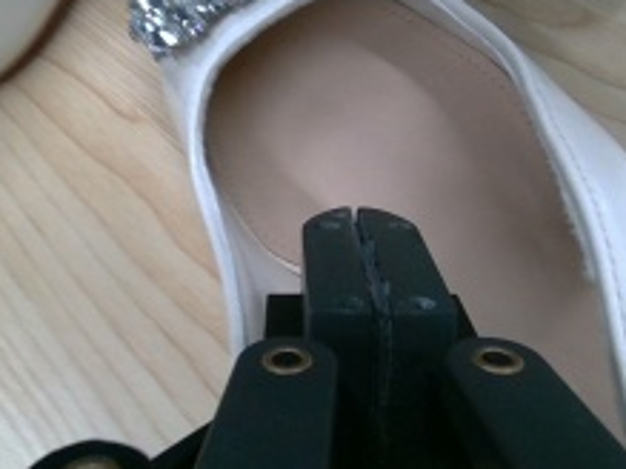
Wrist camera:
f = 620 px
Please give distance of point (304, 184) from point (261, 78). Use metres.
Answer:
About 0.034 metres.
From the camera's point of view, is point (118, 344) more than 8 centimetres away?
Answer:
Yes.
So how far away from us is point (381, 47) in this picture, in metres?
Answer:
It's 0.169 metres away.
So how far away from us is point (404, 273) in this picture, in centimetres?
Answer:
The depth is 8.8 centimetres.
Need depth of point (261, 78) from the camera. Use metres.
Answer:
The depth is 0.174 metres.
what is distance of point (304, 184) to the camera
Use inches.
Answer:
Depth: 6.4 inches.
